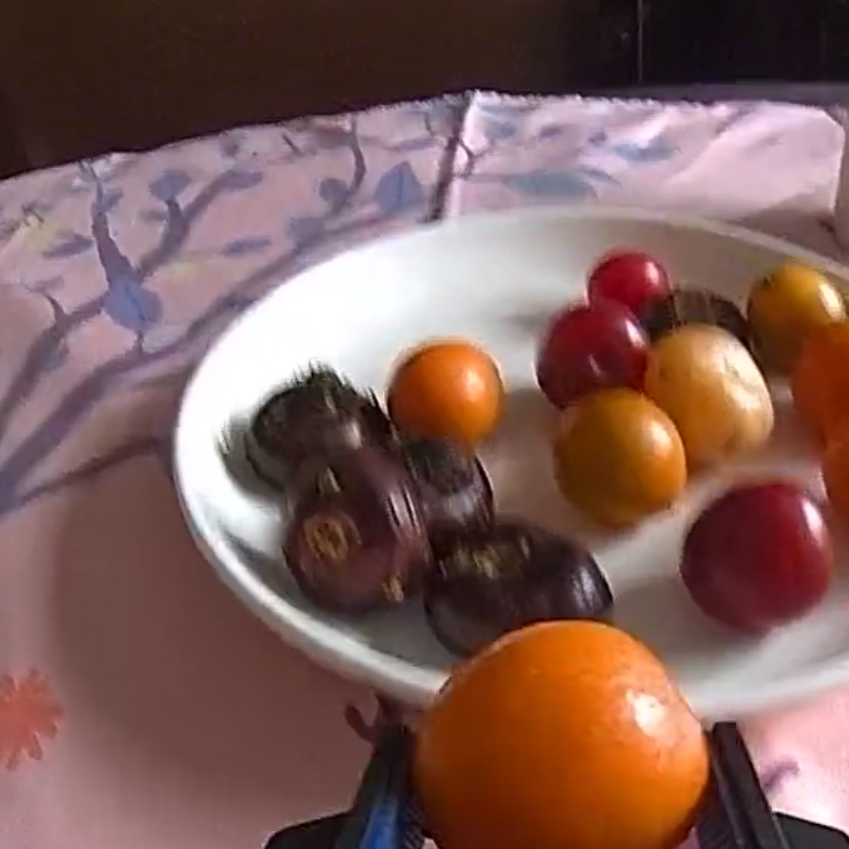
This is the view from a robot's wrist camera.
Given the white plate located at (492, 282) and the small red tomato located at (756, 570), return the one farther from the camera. white plate
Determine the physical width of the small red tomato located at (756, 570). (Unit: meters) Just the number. 0.038
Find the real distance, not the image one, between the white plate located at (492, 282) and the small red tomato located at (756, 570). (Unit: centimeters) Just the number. 19.4
